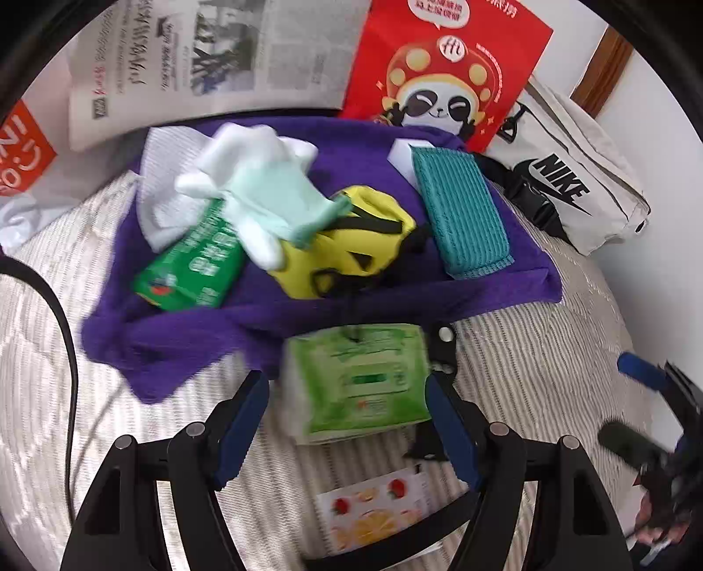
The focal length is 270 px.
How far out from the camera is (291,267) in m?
0.143

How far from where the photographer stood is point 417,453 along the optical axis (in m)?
0.137

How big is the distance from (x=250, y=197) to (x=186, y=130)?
108mm

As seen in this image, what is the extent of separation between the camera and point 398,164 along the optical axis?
0.252 m

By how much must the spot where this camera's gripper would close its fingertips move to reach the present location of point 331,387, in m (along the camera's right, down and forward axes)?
(-0.007, 0.003, -0.011)

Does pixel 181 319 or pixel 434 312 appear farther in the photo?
pixel 434 312

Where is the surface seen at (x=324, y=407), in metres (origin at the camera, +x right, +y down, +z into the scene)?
(-0.011, 0.046, 0.117)

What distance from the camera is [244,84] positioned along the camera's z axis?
0.171 meters

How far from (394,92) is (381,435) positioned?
12.41 inches

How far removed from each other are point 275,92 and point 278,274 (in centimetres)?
19.0

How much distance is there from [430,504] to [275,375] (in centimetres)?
12.0

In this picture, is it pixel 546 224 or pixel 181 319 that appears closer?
pixel 181 319

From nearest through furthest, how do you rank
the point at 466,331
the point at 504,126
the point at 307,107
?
the point at 466,331, the point at 307,107, the point at 504,126

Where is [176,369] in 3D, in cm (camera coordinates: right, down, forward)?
(-9.2, 3.5, 12.2)

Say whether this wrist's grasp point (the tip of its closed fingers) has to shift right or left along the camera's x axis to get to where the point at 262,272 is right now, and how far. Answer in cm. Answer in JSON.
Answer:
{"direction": "left", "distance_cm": 5.3}

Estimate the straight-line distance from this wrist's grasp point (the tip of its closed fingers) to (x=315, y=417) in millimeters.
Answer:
27

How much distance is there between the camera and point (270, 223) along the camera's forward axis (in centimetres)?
13.4

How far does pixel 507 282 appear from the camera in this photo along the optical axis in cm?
17.5

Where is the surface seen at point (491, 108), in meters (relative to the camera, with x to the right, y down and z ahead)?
(0.189, -0.257, 0.244)

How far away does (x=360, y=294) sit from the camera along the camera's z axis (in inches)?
5.24

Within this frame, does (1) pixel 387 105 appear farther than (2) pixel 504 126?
No

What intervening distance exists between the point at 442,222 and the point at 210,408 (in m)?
0.198

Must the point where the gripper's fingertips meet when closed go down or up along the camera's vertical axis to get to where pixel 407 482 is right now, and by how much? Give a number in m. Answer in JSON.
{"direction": "down", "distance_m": 0.066}

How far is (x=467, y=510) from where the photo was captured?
120mm

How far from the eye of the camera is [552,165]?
0.261 meters

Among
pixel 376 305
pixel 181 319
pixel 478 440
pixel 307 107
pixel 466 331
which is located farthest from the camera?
pixel 307 107

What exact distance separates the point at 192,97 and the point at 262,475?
0.956ft
